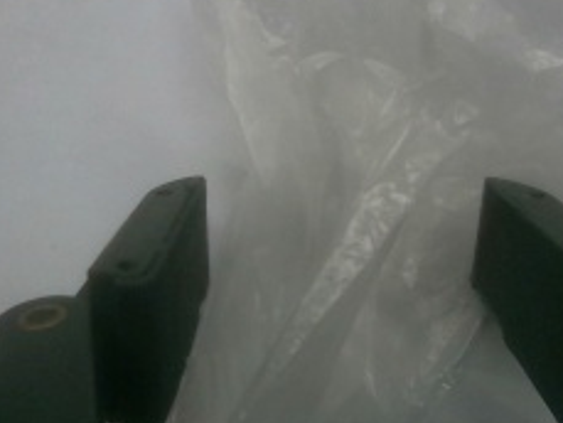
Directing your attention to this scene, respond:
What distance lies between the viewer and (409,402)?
95 millimetres

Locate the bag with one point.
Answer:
[512, 20]

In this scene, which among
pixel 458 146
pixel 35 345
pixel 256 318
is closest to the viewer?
pixel 35 345

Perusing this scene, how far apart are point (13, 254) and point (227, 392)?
59 millimetres

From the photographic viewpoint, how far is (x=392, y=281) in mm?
109

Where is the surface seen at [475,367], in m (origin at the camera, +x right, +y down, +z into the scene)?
(0.034, 0.027, 0.094)

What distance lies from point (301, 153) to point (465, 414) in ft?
0.204

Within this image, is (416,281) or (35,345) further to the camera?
(416,281)

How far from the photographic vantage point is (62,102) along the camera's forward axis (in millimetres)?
126

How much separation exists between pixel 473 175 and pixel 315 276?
0.045 metres

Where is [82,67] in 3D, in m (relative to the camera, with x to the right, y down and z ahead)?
(-0.048, -0.035, 0.128)

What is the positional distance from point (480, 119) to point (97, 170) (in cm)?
9.1

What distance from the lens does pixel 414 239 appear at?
11.4 cm

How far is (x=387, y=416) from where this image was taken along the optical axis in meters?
0.095

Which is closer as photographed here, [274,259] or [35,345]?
[35,345]

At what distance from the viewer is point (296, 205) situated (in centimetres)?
11.5

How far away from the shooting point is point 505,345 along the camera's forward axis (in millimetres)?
94

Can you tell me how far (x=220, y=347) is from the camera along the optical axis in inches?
4.05
